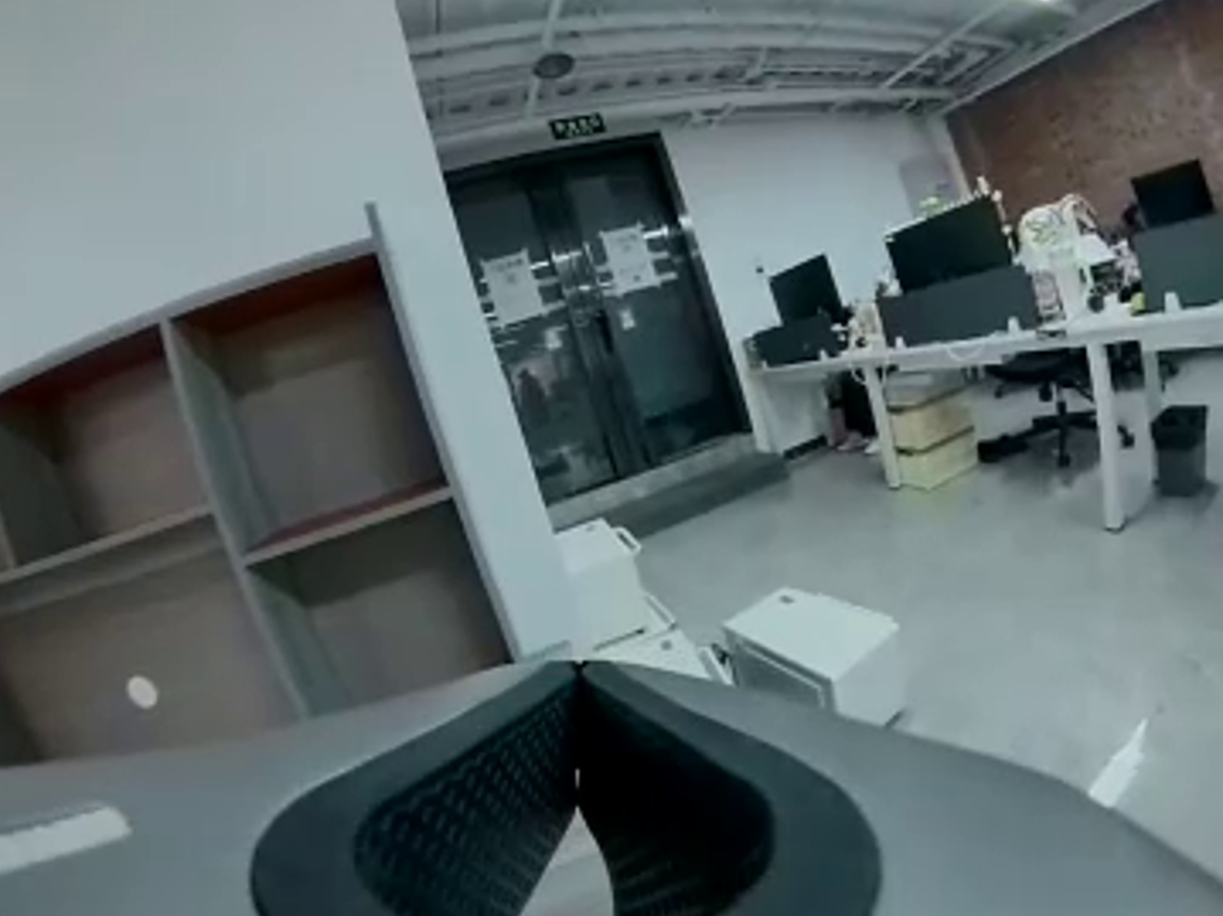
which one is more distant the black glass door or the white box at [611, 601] the black glass door
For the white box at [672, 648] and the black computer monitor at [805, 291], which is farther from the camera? the black computer monitor
